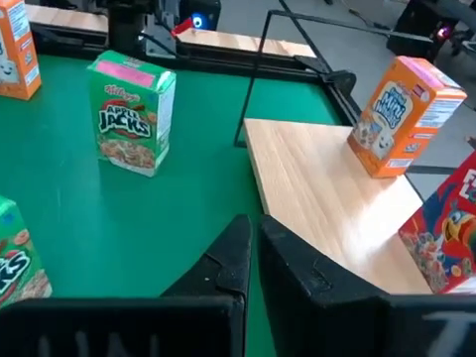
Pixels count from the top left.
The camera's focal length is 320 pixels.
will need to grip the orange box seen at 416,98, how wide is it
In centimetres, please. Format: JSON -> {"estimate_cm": 7.8}
